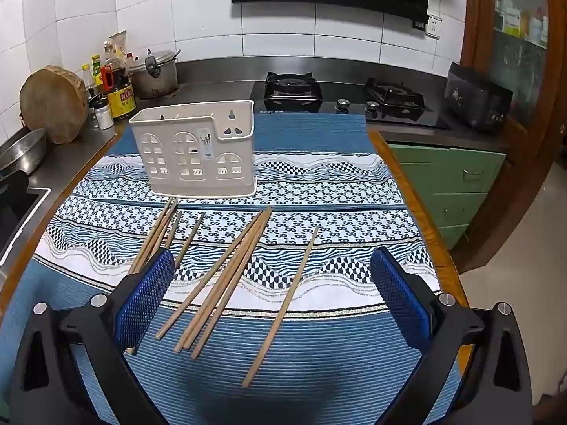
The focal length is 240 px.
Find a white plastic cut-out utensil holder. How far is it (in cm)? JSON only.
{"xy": [195, 151], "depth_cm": 34.1}
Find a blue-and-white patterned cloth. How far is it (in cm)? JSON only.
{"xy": [339, 358], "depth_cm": 19.6}
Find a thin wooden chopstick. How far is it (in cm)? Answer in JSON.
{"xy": [215, 268], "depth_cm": 28.8}
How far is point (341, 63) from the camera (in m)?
0.982
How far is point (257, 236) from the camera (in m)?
0.322
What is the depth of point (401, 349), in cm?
19.2
